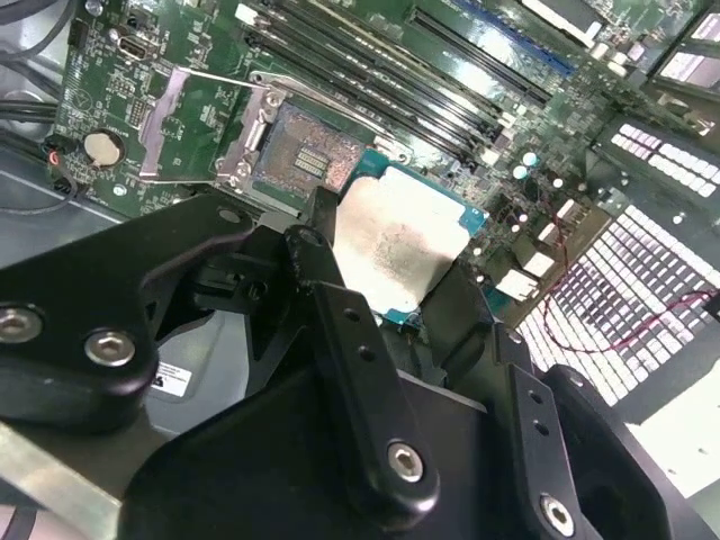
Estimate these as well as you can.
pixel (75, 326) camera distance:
6.1 centimeters
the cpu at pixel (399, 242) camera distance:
14.3 centimeters
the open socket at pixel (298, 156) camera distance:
26.9 centimeters
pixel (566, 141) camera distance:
26.6 centimeters
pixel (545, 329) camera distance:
26.8 centimeters
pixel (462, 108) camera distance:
25.3 centimeters
